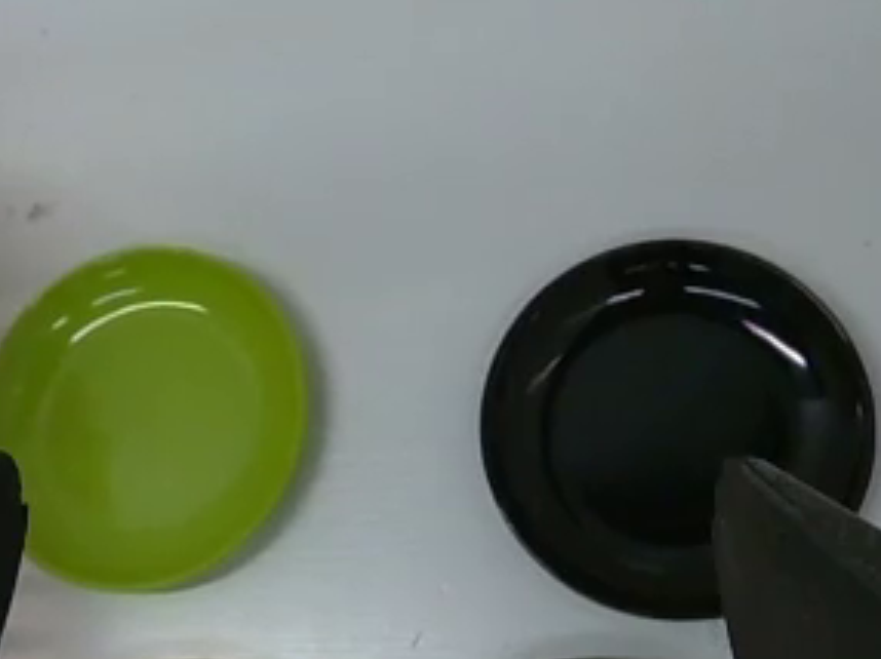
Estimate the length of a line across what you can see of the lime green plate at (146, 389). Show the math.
Actual span ~ 14.8 cm
Edge pixels: (83, 265), (215, 563)
Span in the image = sqrt((215 - 83)**2 + (563 - 265)**2) = 326 px
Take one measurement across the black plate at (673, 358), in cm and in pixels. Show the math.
Actual span ~ 14.9 cm
Edge pixels: (519, 538), (821, 303)
Span in the image = sqrt((821 - 519)**2 + (538 - 303)**2) = 383 px
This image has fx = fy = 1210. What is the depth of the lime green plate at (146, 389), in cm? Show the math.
Distance = focal length * actual span / span in the image = 1210 * 14.8 / 326 = 54.9 cm
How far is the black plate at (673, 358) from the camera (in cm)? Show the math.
Distance = focal length * actual span / span in the image = 1210 * 14.9 / 383 = 47.1 cm
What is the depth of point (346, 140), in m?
0.551
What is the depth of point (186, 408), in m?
0.526
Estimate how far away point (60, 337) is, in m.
0.542
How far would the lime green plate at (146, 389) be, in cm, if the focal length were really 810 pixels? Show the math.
Distance = focal length * actual span / span in the image = 810 * 14.8 / 326 = 36.8 cm
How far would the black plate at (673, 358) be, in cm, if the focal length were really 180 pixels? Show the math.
Distance = focal length * actual span / span in the image = 180 * 14.9 / 383 = 7.0 cm
